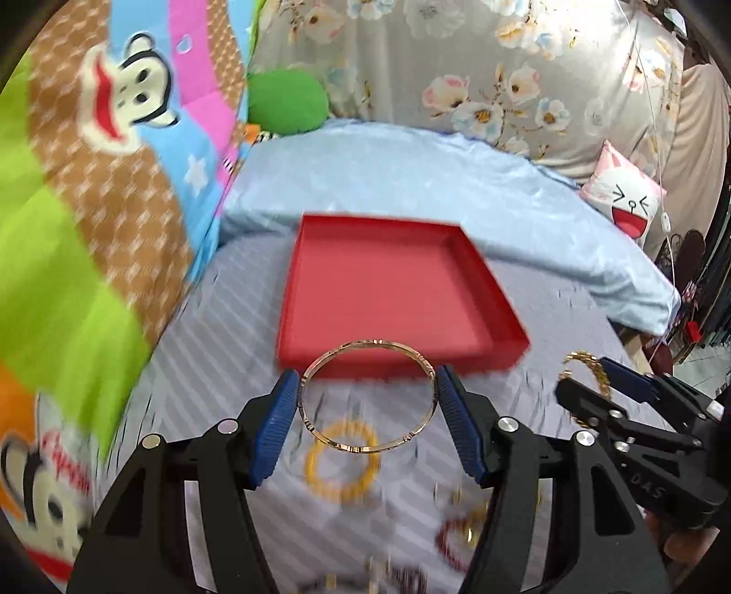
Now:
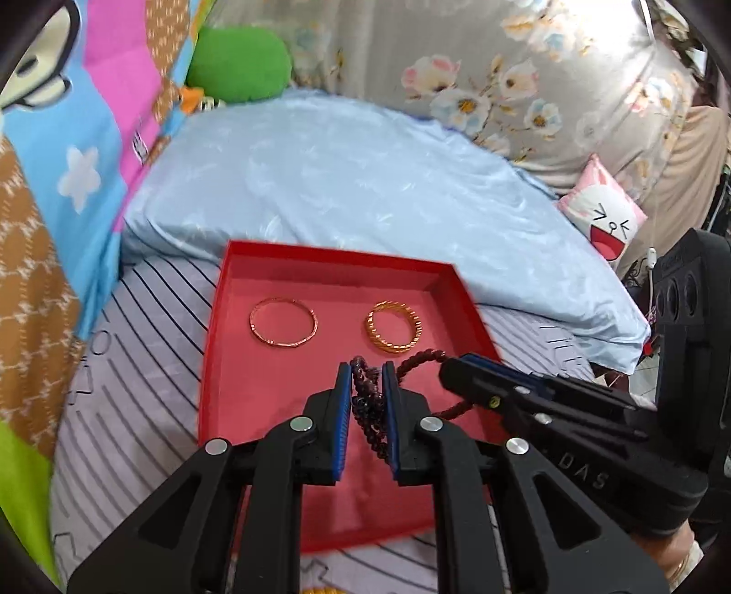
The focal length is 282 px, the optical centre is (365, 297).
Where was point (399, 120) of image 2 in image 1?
[426, 136]
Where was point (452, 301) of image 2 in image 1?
[461, 249]
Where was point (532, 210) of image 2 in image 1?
[550, 197]
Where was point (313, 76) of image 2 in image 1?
[348, 108]
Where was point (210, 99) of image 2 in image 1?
[267, 133]
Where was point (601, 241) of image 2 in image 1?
[623, 221]
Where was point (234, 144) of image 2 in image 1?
[295, 163]
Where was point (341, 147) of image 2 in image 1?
[377, 160]
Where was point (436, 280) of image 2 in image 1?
[448, 238]
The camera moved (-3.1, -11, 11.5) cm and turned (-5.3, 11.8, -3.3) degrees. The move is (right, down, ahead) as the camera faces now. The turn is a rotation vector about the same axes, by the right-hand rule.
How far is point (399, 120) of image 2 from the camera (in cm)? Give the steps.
Same point in image 1: (426, 136)
Lens distortion: too large to triangulate
Depth by eye ≈ 78.4 cm
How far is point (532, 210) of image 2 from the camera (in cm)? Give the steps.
Same point in image 1: (550, 197)
Lens distortion: too large to triangulate
Depth by eye ≈ 69.5 cm
